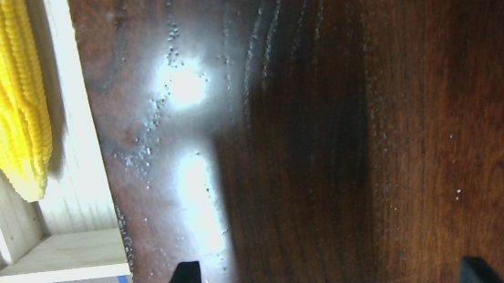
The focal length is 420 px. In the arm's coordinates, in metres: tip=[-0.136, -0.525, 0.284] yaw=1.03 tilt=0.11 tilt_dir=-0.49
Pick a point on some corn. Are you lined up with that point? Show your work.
Corn: pixel (25, 124)
Spot straight below the gripper: (316, 193)
Offset right in the picture ≈ -0.198 m
Offset up in the picture ≈ 0.027 m
Picture right, in the arm's axes = (cos(yaw), sin(yaw)) = (cos(1.03), sin(1.03)) = (0.515, 0.857)
Picture up, in the arm's axes = (-sin(yaw), cos(yaw)) = (-0.857, 0.515)
Move = offset right × picture right + offset up × picture up = -0.198 × (0.515, 0.857) + 0.027 × (-0.857, 0.515) = (-0.125, -0.156) m
Target = tip + move = (-0.136, -0.525) + (-0.125, -0.156) = (-0.261, -0.681) m
Distance to move = √((-0.125)² + (-0.156)²) = 0.200 m
Lined up (within 0.02 m)? 0.200 ≥ 0.02, so no
